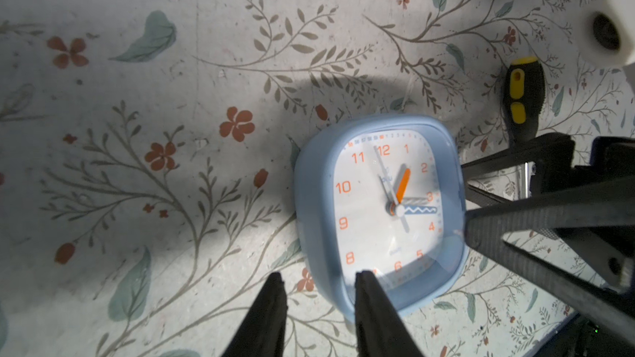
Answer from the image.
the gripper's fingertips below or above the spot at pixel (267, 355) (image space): above
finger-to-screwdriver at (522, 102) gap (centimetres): 21
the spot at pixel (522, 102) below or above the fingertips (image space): above
